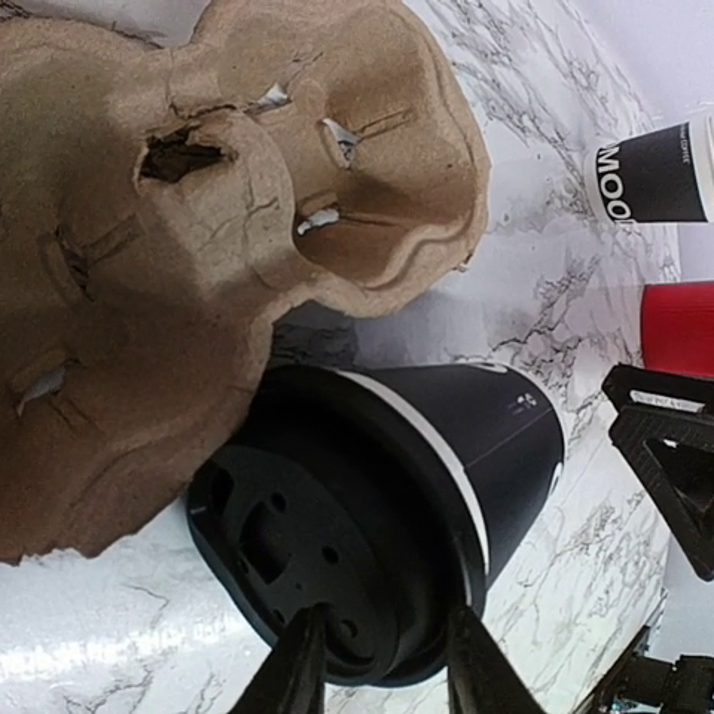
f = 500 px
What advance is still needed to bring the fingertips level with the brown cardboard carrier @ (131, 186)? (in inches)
The brown cardboard carrier @ (131, 186): 1.5 in.
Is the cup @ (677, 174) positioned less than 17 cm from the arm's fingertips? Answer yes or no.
no
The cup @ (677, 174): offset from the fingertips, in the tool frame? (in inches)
Move 8.3 in right, 3.4 in up and 10.6 in forward.
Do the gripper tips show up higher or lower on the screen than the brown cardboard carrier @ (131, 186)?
In the picture, the gripper tips appear lower than the brown cardboard carrier @ (131, 186).
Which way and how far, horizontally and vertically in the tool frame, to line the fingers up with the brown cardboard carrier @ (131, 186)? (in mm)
Go 55 mm left and 83 mm up.
